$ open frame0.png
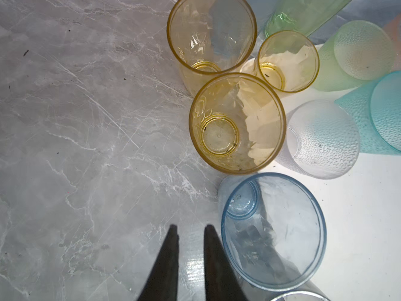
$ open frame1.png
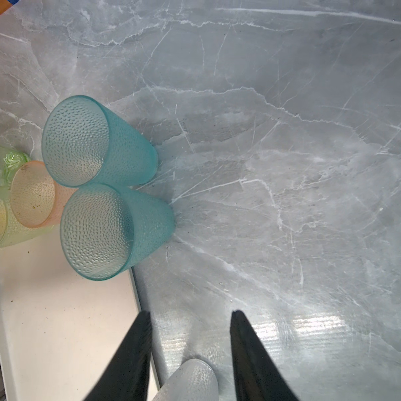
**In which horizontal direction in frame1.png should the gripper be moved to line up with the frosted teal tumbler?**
left

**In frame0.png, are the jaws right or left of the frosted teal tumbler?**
left

